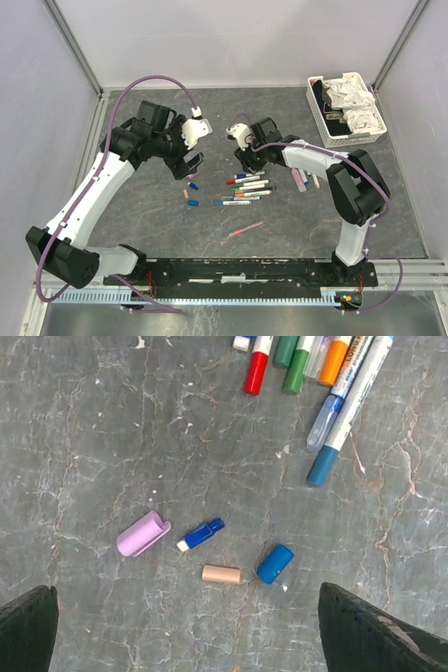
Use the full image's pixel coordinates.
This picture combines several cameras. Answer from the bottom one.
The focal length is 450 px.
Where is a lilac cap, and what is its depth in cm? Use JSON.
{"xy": [145, 537], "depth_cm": 35.5}
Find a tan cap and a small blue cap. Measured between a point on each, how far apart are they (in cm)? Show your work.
Tan cap: pixel (221, 576), depth ≈ 36.0 cm
Small blue cap: pixel (203, 534), depth ≈ 35.5 cm
Gap across the image ≈ 3.6 cm
Depth gap = 36.0 - 35.5 = 0.5 cm
Total distance = sqrt(gap across the image^2 + depth gap^2) = sqrt(3.6^2 + 0.5^2) = 3.6 cm
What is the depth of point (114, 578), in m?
0.384
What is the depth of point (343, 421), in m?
0.330
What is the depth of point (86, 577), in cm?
38.8
